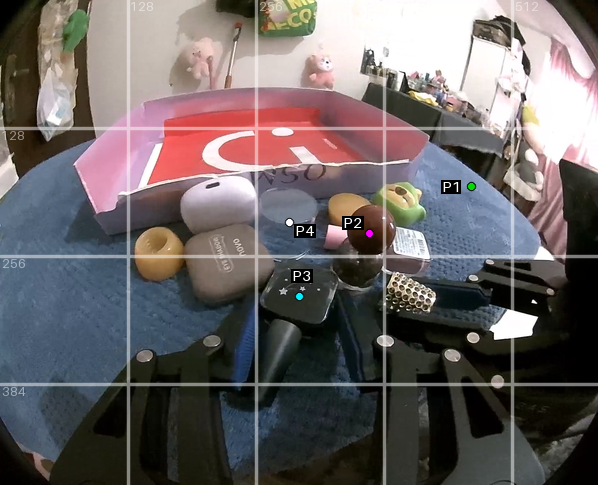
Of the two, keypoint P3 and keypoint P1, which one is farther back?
keypoint P1
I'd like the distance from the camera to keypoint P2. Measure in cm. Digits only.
11.0
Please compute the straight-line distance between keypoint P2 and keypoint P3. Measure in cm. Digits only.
4.6
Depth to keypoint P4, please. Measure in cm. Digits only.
13.4
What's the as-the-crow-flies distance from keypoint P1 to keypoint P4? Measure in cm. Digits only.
35.0
